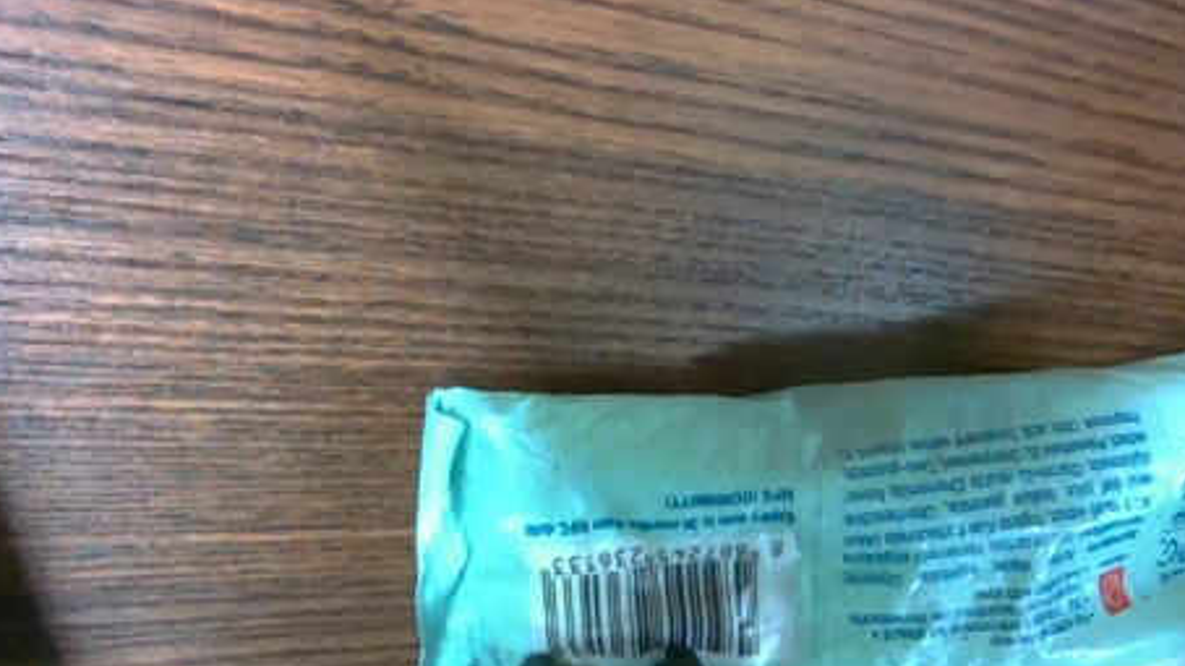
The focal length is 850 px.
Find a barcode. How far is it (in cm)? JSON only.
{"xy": [622, 615], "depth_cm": 9.1}
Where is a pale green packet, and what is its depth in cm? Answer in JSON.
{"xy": [954, 557], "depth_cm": 9.8}
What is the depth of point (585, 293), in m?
0.10
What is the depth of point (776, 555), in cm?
9.3
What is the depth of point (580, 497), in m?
0.09
